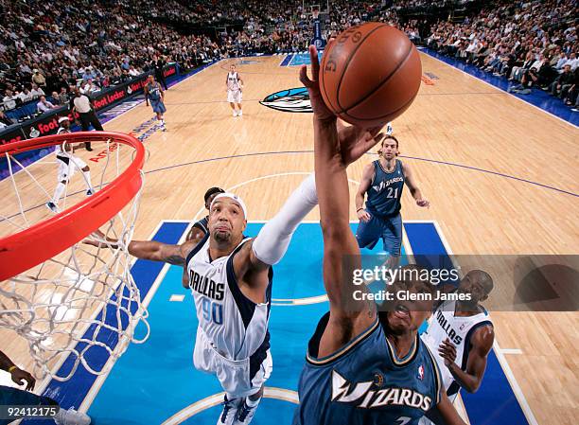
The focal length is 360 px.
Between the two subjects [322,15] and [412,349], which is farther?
[322,15]

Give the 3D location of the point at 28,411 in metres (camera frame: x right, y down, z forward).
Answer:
(-1.86, 1.41, 2.53)

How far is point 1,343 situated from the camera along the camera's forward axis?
13.1 ft

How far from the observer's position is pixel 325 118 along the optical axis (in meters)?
1.23

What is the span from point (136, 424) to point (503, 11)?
88.7ft

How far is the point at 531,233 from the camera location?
5363mm

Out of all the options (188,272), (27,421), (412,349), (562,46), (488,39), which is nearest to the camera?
(412,349)

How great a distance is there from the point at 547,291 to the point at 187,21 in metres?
33.2

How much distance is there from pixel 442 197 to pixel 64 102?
497 inches

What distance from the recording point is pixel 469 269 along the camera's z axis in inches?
184

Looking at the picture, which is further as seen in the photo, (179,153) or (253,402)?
(179,153)

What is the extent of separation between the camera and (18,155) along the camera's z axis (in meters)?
9.61

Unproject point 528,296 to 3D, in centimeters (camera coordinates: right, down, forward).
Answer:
(300, 106, 447)

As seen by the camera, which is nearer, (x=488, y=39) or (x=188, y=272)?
(x=188, y=272)

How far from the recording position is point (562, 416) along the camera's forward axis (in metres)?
3.04

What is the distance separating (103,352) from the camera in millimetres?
3855

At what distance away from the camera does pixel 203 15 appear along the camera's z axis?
105 ft

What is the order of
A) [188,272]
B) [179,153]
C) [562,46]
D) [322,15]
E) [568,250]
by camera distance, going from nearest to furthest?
[188,272], [568,250], [179,153], [562,46], [322,15]

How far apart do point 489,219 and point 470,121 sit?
5.58 meters

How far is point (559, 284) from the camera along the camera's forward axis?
15.4ft

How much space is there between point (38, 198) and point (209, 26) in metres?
28.1

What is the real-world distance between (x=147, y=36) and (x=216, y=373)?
26.8 metres

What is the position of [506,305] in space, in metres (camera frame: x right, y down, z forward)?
(2.62, 1.12, 4.29)
